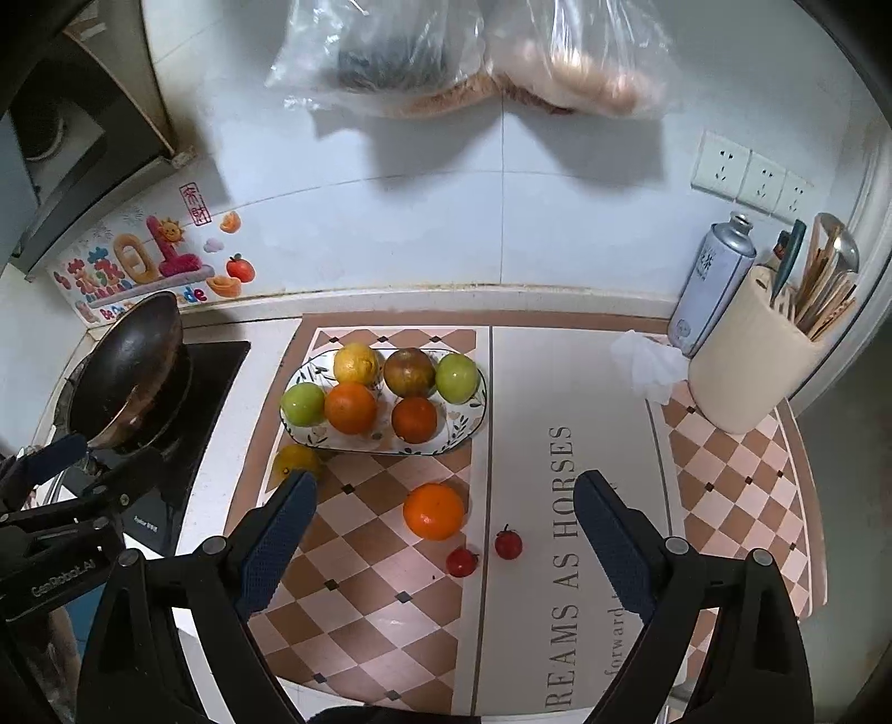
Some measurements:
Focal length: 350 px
How distant is the full plate at (478, 412) from the metal can at (711, 284)?
37.5 cm.
How far is the checkered mat at (357, 563) from the orange at (434, 511)?
11.4 cm.
Guess how far the orange at (434, 511) is from the lens.
31.8 cm.
how wide would u say the orange at (434, 511) is
6.4 cm.
Please report the distance between the lens and the full plate at (478, 412).
40.6 cm.
